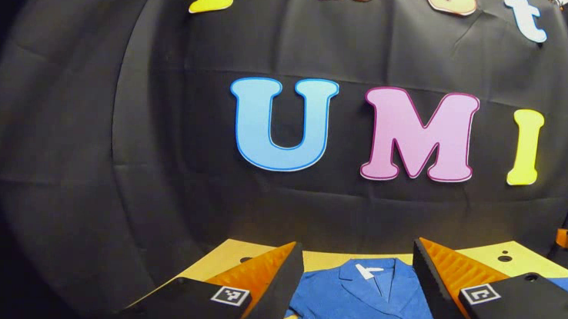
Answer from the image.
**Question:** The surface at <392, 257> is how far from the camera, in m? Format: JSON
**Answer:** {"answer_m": 0.68}

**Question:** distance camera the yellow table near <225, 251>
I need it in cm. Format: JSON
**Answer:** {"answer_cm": 74}

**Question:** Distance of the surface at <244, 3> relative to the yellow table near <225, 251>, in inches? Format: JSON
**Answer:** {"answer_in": 36}

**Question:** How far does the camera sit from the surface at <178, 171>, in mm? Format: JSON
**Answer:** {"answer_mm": 861}

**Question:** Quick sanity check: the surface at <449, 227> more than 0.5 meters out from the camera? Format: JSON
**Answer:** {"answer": true}

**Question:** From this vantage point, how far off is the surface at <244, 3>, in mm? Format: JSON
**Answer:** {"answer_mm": 682}

